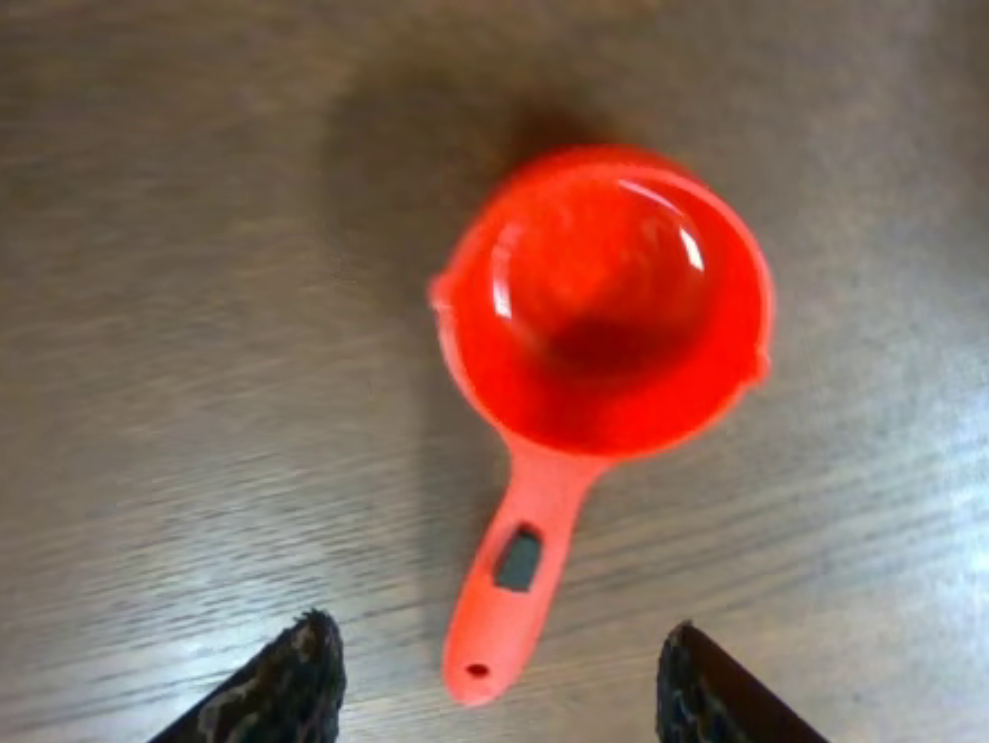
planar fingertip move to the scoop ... right by 20mm; up by 22mm
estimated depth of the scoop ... 156mm
